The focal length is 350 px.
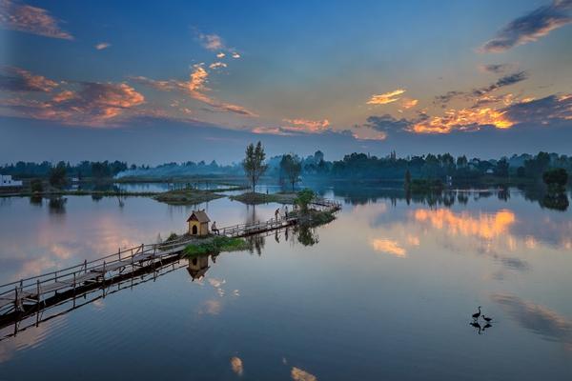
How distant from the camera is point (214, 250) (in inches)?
1640

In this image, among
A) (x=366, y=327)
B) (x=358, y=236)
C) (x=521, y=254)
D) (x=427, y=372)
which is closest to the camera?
(x=427, y=372)

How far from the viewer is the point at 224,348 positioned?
19.0 m

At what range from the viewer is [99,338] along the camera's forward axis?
20.1m

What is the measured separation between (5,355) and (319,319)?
17.3m

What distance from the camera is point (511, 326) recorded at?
71.5 feet

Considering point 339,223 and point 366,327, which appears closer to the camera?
point 366,327

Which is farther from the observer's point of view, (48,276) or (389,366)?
(48,276)

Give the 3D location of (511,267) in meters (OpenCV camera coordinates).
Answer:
(22.42, 7.63, 34.72)

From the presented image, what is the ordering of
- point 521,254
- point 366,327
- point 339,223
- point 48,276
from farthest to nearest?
point 339,223, point 521,254, point 48,276, point 366,327

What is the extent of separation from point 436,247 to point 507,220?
30.8 m

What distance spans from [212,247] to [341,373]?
2805cm

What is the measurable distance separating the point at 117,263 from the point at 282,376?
23.1 metres

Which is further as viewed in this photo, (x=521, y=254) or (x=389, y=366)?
(x=521, y=254)

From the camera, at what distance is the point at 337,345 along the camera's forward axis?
1930 cm

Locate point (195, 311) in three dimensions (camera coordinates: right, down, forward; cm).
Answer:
(-615, 829, 2381)

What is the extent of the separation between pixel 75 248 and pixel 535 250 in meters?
54.8

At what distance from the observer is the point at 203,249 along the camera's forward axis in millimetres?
41062

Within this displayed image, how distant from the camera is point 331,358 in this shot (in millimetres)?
17953

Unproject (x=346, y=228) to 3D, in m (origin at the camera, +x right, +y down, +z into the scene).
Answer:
(10.22, 6.36, 58.94)

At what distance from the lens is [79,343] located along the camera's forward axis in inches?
766

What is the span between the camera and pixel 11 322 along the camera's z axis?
22.2m

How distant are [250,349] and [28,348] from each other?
1202cm
